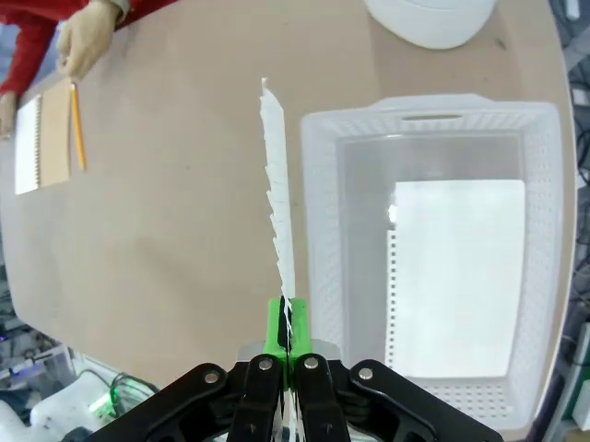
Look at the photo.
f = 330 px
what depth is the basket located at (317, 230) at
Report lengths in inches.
11.2
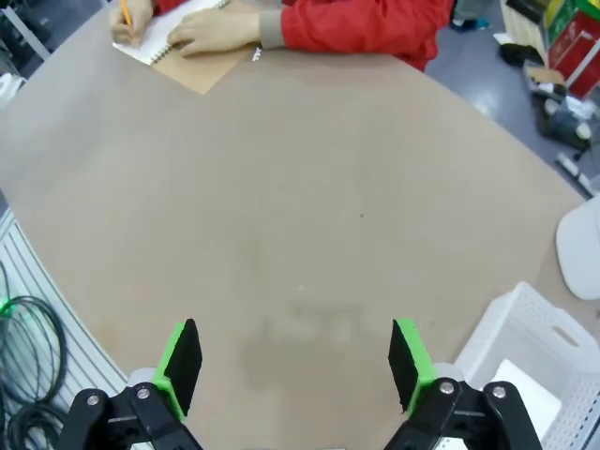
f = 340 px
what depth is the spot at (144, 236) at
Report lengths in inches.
16.3
